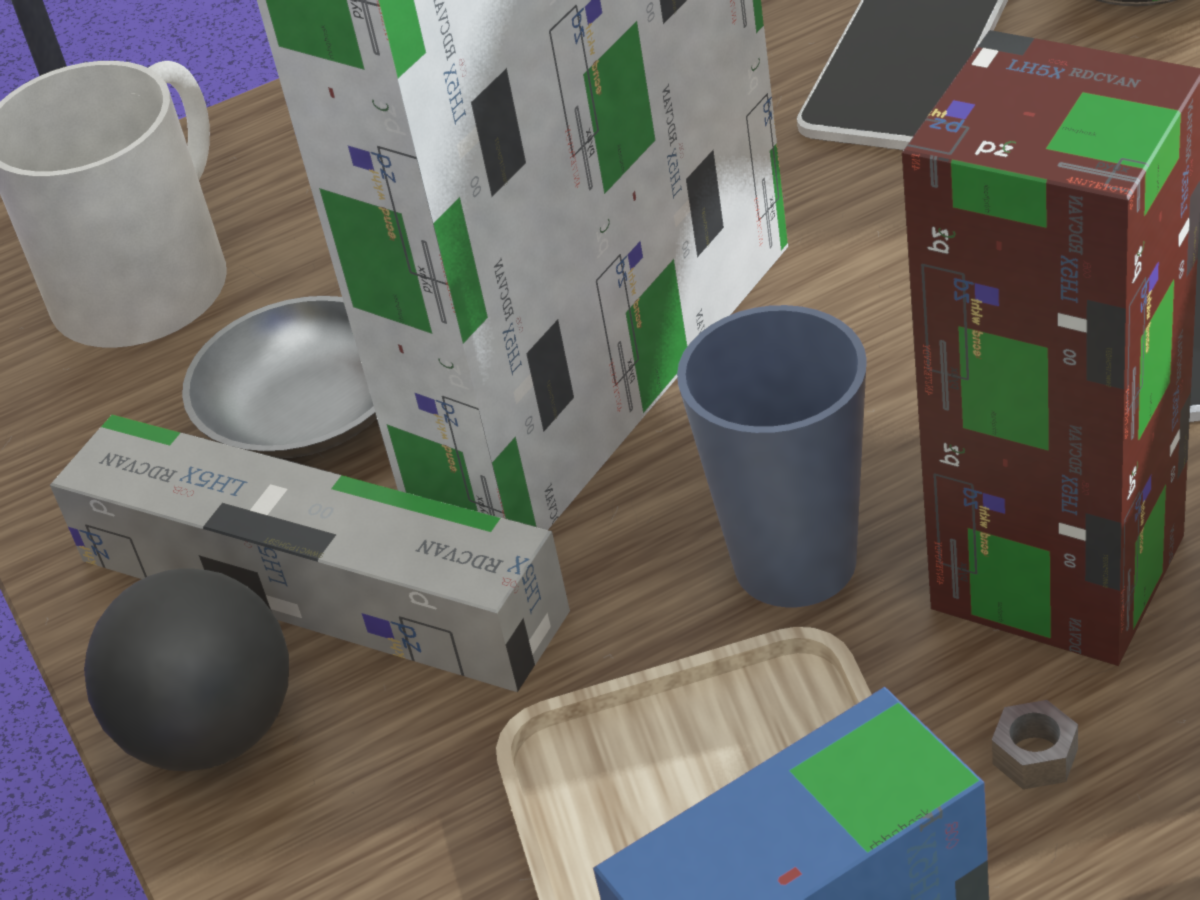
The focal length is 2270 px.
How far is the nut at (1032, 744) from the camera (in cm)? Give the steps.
Physical span ≈ 2.9 cm
Opposite edges: (992, 751), (1077, 737)
Apparent span = √((1077 - 992)² + (751 - 737)²) = 86 px
Distance = focal length × physical span / apparent span = 2270 × 2.9 / 86 = 76.5 cm
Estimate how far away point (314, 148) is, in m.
0.775
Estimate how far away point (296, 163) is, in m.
1.098
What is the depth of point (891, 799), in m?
0.576
